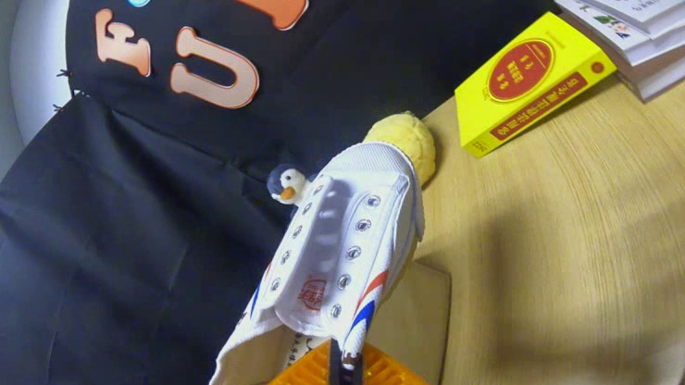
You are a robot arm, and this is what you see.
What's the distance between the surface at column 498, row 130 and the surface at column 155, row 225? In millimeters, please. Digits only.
1062
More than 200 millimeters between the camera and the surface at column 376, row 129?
Yes
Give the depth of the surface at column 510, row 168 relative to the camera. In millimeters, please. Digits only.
361
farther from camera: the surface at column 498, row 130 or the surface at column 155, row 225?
surface at column 155, row 225
